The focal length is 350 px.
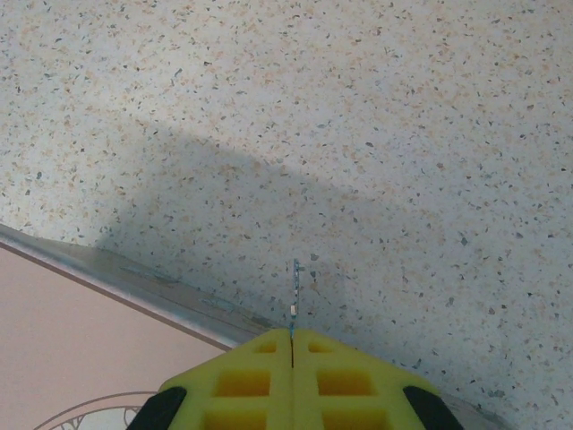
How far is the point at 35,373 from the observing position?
9.9cm

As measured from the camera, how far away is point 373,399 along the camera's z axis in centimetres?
6.0

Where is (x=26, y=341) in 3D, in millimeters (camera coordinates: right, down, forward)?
(-76, 36, 101)

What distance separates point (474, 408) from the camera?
0.164 metres

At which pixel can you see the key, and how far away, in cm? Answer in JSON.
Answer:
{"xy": [295, 289], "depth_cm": 18.2}

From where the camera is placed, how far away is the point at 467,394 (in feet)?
0.549

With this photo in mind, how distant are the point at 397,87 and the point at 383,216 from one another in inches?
3.02

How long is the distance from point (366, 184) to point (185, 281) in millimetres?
111

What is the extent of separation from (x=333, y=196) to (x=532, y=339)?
0.120m

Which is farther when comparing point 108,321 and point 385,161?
point 385,161

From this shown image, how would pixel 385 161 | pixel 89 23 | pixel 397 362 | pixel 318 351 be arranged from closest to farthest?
pixel 318 351 → pixel 397 362 → pixel 385 161 → pixel 89 23

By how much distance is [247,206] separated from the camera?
0.636 ft

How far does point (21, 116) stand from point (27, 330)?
17.5cm

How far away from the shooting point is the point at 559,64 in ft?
0.644

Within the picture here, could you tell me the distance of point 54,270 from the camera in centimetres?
10.5

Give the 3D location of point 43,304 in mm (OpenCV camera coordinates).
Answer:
(-72, 25, 103)

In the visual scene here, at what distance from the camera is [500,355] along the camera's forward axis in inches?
6.68

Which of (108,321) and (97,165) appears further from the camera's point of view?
(97,165)
